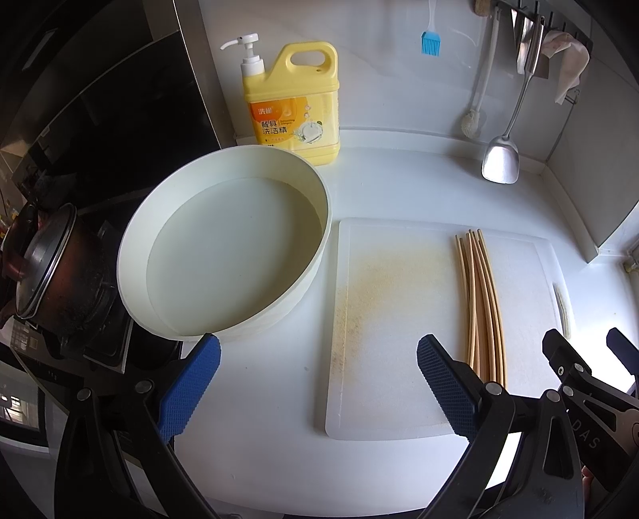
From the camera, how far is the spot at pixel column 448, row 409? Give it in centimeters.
7.1 cm

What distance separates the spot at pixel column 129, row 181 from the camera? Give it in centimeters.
39.6 cm

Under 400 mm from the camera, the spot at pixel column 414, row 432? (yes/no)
yes

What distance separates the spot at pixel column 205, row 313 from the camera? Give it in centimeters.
26.0 cm

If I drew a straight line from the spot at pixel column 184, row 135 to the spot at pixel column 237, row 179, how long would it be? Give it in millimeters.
131 mm

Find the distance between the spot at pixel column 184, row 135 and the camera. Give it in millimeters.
327 mm

